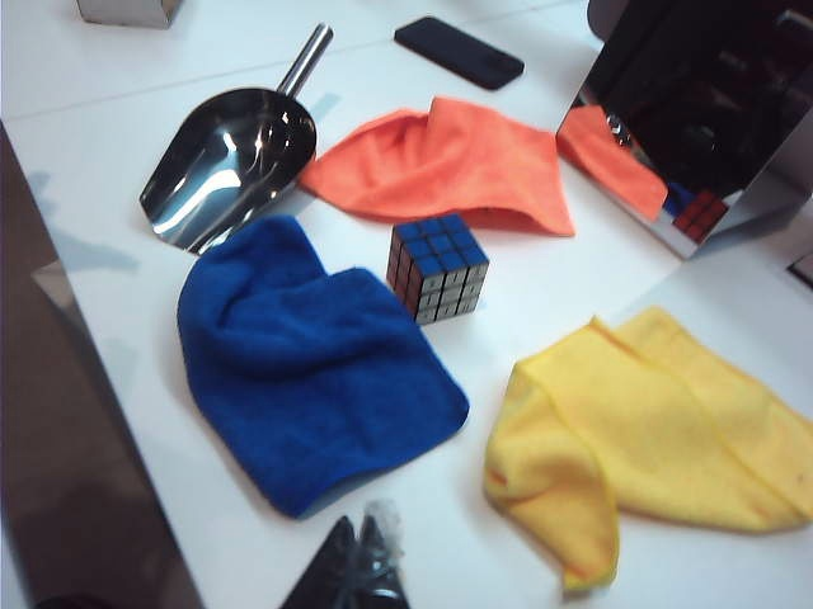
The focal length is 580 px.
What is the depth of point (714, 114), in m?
0.506
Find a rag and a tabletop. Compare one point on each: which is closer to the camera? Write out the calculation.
Rag: pixel (311, 360), depth ≈ 39.0 cm
Tabletop: pixel (532, 297), depth ≈ 49.2 cm
Comparison: 39.0 < 49.2
Closer to the camera: rag
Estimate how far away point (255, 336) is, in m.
0.386
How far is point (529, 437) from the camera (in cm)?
35.9
